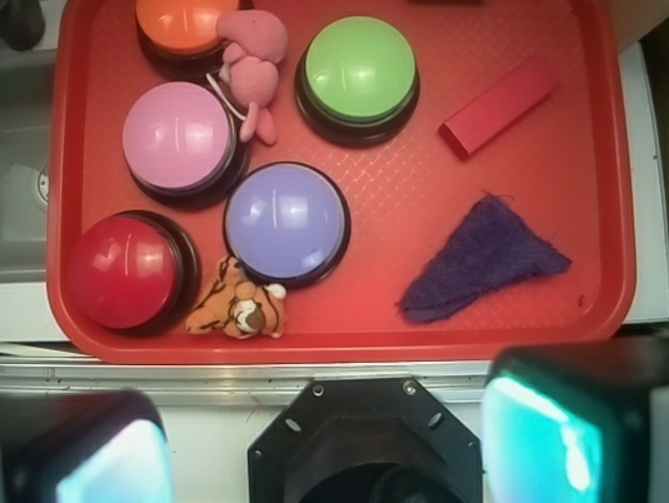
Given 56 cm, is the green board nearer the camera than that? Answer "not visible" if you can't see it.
not visible
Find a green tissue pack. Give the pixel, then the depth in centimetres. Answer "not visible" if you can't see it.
not visible
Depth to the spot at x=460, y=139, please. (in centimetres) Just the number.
28.5
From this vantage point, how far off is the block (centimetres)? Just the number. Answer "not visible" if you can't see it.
28.8
